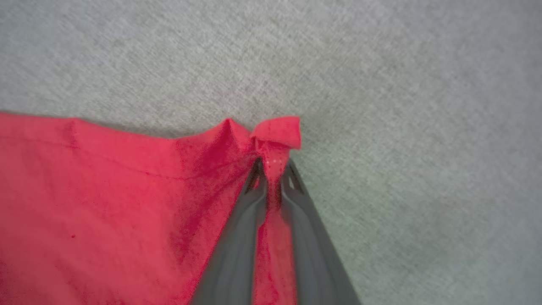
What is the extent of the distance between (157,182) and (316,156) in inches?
3.03

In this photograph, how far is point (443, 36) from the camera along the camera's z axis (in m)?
0.099

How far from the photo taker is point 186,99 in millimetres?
95

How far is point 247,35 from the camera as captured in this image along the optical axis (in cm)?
9.3

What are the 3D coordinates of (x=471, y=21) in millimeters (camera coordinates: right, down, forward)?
(104, -66, 100)

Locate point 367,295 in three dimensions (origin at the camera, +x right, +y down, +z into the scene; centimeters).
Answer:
(5.5, 8.3, 11.4)

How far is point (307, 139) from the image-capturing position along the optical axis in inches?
3.93

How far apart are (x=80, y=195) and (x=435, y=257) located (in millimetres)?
191

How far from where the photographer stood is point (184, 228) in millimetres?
100

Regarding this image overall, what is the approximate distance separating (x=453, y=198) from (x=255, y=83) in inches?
4.80

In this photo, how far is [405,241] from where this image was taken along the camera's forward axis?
0.110 m

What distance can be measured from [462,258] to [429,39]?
12.4 cm

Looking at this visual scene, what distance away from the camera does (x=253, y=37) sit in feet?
0.307

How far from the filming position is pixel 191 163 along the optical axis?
0.096 metres

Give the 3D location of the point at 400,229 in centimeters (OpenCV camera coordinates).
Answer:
(7.0, 4.3, 10.9)

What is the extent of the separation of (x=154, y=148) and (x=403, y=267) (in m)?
0.146

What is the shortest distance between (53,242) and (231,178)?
100 mm

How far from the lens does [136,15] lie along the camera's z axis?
91 millimetres
